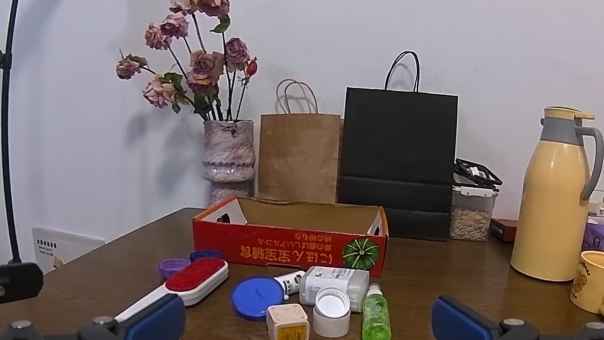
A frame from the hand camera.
Before grasping, the arm should get the yellow thermos into the image centre. Should the camera yaw right or left? -> Right.
Gust hitting the yellow mug on its centre-facing side: would it move right or left in the photo? -> Right.
Scanning upward from the bottom edge of the image, which of the white charger plug or the yellow thermos do you hit last? -> The yellow thermos.
If the photo is trimmed a little at a time from the top, which of the yellow mug or the yellow thermos gets cut off first? -> The yellow thermos.
In the picture, if the white bottle located at (x=334, y=284) slid a little to the right, would the sideways gap between the white bottle located at (x=334, y=284) and the yellow mug widen? -> No.
If a robot used the white cap located at (x=332, y=311)'s position as its estimate of where the yellow thermos is, which way would that estimate be off in the image, right or left? -> Left.
